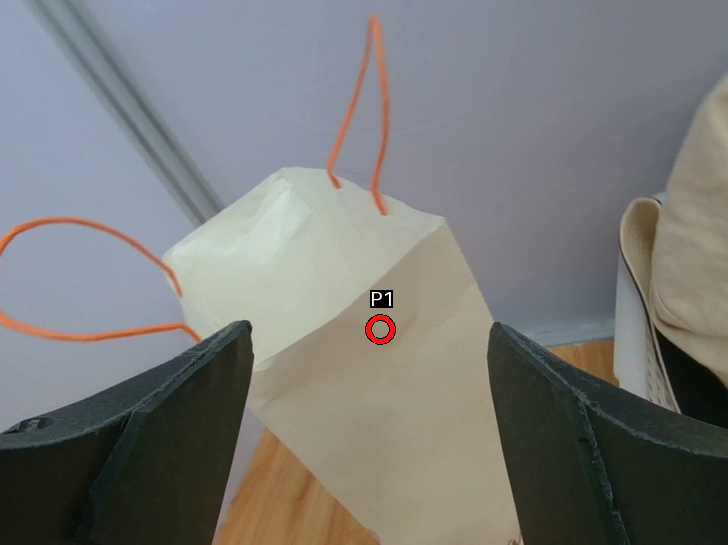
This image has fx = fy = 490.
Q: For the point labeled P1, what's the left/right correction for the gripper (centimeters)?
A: My estimate is 0.4cm to the right.
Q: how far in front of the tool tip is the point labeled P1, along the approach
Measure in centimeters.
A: Around 3.6cm forward.
